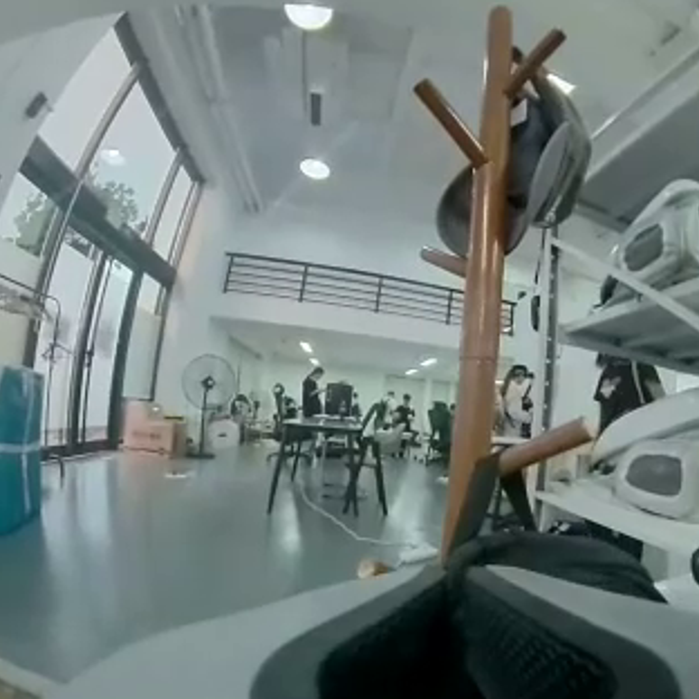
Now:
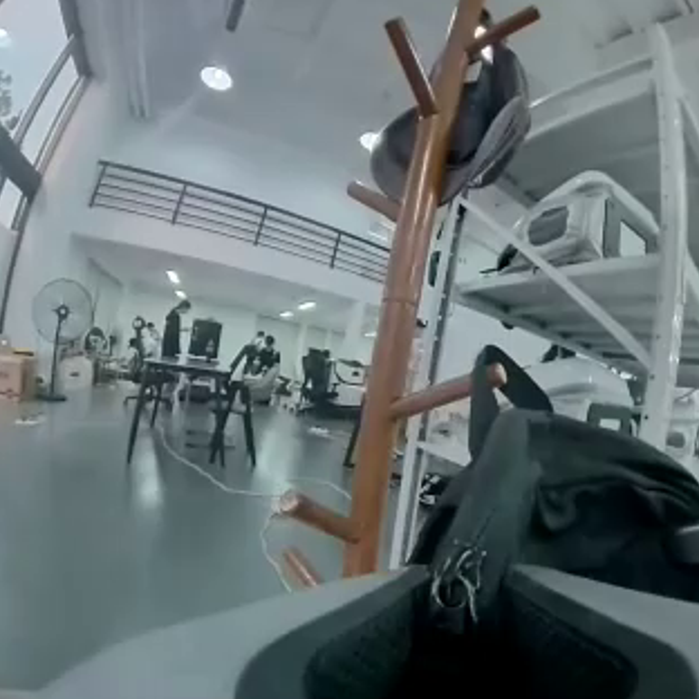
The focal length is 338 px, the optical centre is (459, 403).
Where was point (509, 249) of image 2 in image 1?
[609, 280]
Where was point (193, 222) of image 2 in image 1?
[317, 298]
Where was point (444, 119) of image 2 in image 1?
[497, 166]
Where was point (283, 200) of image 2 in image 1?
[395, 268]
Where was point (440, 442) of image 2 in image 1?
[560, 492]
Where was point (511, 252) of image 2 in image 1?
[612, 282]
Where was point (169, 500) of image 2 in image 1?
[306, 546]
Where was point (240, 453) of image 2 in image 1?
[373, 503]
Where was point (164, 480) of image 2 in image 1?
[302, 528]
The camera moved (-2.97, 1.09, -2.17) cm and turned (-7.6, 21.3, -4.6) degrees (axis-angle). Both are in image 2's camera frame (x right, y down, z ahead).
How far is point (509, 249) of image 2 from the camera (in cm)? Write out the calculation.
In image 1: (609, 280)
Lens distortion: too large to triangulate
Estimated depth ≈ 80.2 cm
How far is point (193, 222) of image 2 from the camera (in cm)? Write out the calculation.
In image 1: (317, 298)
Lens distortion: too large to triangulate
Estimated depth ≈ 416.3 cm
